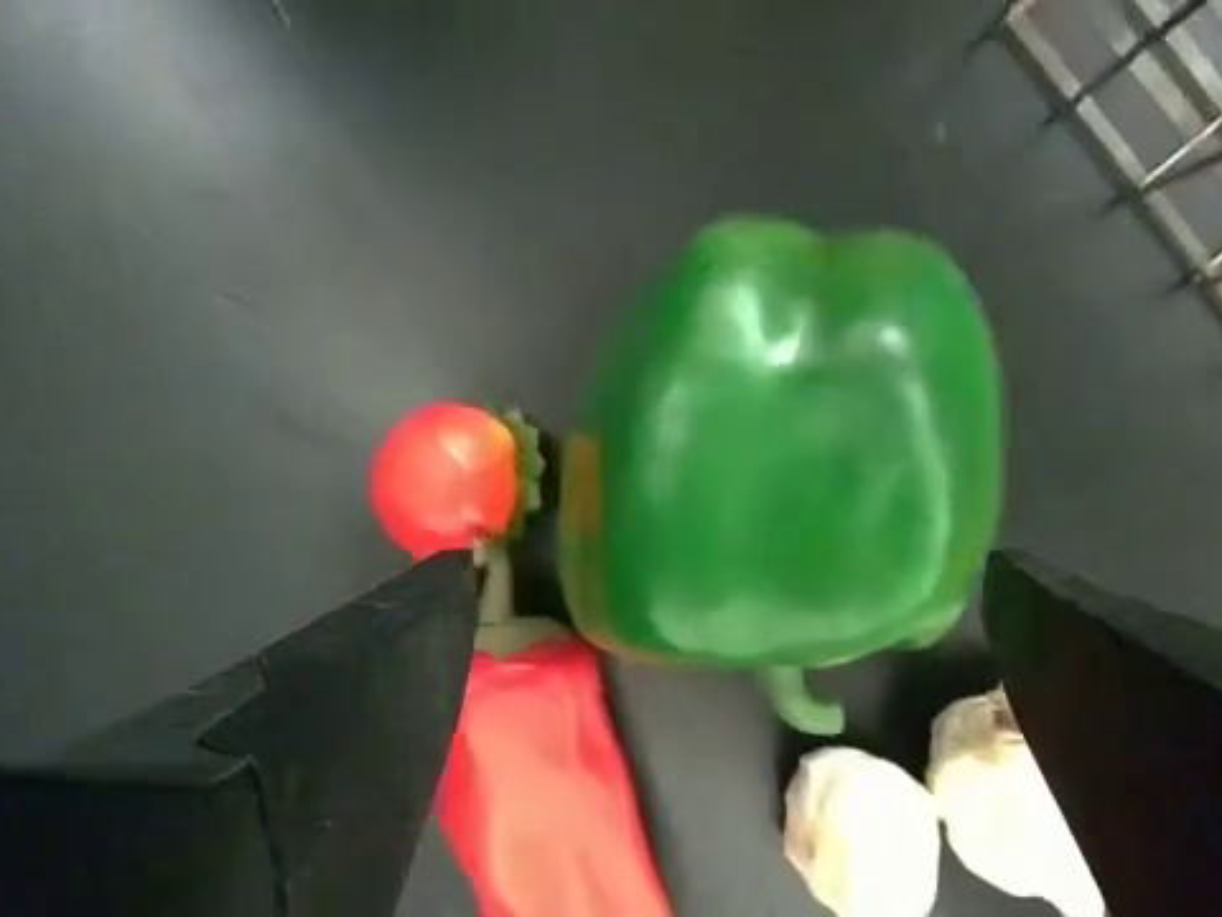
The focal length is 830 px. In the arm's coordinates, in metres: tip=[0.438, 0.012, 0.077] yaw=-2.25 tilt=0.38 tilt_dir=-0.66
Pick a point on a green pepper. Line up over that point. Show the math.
Green pepper: at (782, 495)
Spot straight below the gripper: (746, 582)
Error right in the image: about 0.004 m
Error up in the image: about 0.012 m
Image right, in the arm's axes = (cos(yaw), sin(yaw)) = (cos(-2.25), sin(-2.25)) = (-0.628, -0.778)
Image up, in the arm's axes = (-sin(yaw), cos(yaw)) = (0.778, -0.628)
Move = error right * image right + error up * image up = 0.004 * (-0.628, -0.778) + 0.012 * (0.778, -0.628) = (0.007, -0.011) m
Goal = tip + move = (0.438, 0.012) + (0.007, -0.011) = (0.445, 0.001) m
Length of the move = sqrt(0.007^2 + (-0.011)^2) = 0.013 m
Lined up before moving (within 0.02 m)? 0.013 < 0.02, so yes
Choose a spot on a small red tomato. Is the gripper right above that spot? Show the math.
Small red tomato: at (449, 454)
Spot straight below the gripper: (746, 582)
Error right in the image: about -0.055 m
Error up in the image: about 0.019 m
Image right, in the arm's axes = (cos(yaw), sin(yaw)) = (cos(-2.25), sin(-2.25)) = (-0.628, -0.778)
Image up, in the arm's axes = (-sin(yaw), cos(yaw)) = (0.778, -0.628)
Move = error right * image right + error up * image up = -0.055 * (-0.628, -0.778) + 0.019 * (0.778, -0.628) = (0.049, 0.031) m
Goal = tip + move = (0.438, 0.012) + (0.049, 0.031) = (0.487, 0.043) m
Length of the move = sqrt(0.049^2 + 0.031^2) = 0.058 m
Lined up (within 0.02 m)? 0.058 >= 0.02, so no
